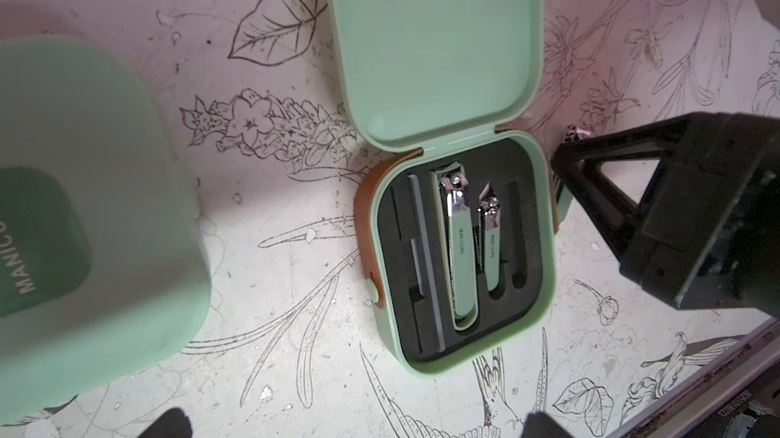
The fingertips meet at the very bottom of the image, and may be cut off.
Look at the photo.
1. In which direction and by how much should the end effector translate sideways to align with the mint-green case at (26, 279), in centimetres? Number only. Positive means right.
-10.5
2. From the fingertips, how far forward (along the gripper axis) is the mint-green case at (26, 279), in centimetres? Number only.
3.6
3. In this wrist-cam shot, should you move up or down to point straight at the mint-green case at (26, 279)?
up
